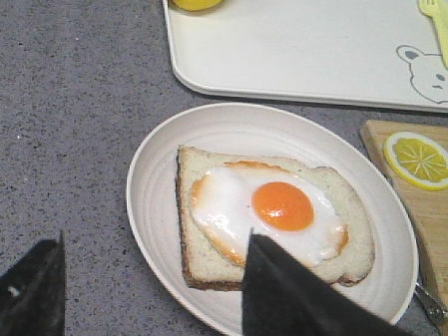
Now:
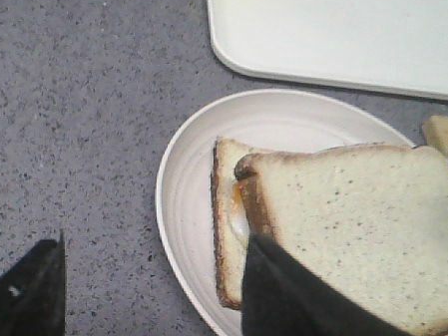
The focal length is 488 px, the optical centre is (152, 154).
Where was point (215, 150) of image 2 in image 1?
[177, 157]
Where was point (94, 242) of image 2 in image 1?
[74, 241]
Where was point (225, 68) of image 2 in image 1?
[186, 88]
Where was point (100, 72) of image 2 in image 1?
[75, 97]
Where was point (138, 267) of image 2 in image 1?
[114, 260]
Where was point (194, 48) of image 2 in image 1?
[157, 73]
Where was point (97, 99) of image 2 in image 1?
[73, 120]
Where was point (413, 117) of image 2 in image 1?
[352, 123]
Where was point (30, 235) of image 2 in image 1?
[18, 238]
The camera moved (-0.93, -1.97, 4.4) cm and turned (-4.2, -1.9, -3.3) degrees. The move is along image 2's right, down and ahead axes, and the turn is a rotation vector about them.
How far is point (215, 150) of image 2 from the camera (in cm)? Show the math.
In image 1: (177, 157)
Lens distortion: small
Corrected for the turn = (177, 157) rotated by (4.2, 1.9, 3.3) degrees = (194, 123)
Disparity in y = 123 − 150 = -27 px
Pixels from centre = 123 − 154 = -31 px
Depth = (focal length × move down − pixels from centre × move ahead) / disparity = (488 × (-1.97) − (-31) × 4.4) / (-27) = (-961.36 − (-136.4)) / (-27) = -824.96 / (-27) = 30.6 cm
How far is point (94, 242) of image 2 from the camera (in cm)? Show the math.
In image 1: (74, 241)
Lens distortion: small
Corrected for the turn = (74, 241) rotated by (4.2, 1.9, 3.3) degrees = (87, 200)
Disparity in y = 200 − 242 = -42 px
Pixels from centre = 200 − 154 = 46 px
Depth = (focal length × move down − pixels from centre × move ahead) / disparity = (488 × (-1.97) − 46 × 4.4) / (-42) = (-961.36 − 202.4) / (-42) = -1163.76 / (-42) = 27.7 cm
